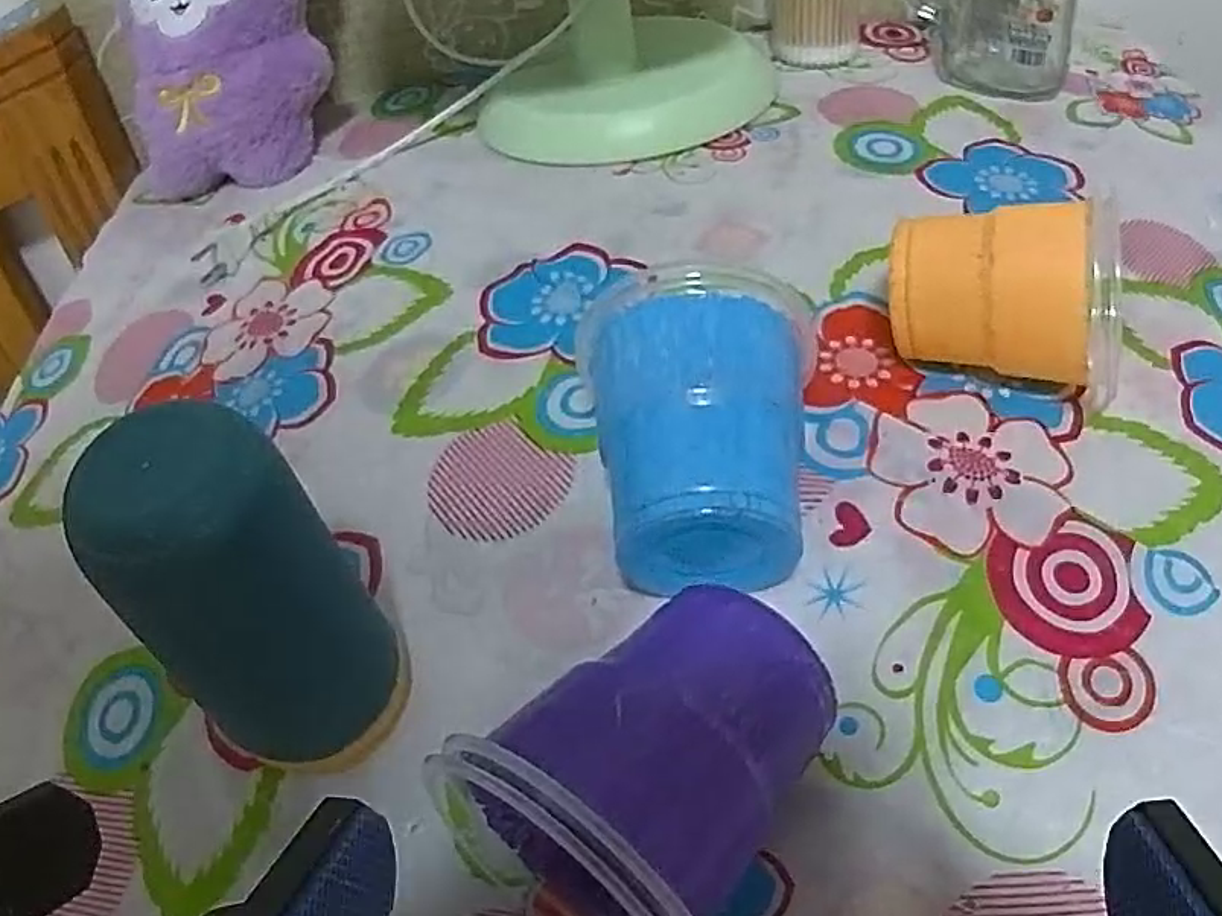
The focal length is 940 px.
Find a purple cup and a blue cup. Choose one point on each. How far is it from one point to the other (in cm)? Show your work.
Purple cup: pixel (641, 776), depth ≈ 18.4 cm
Blue cup: pixel (699, 358), depth ≈ 26.0 cm
Difference across the image ≈ 10.0 cm
Depth difference = 26.0 - 18.4 = 7.6 cm
Straight-line distance = √(difference across the image² + depth difference²) = √(10.0² + 7.6²) = 12.6 cm
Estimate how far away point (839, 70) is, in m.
0.515
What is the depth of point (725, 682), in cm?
20.7
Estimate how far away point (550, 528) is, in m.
0.307
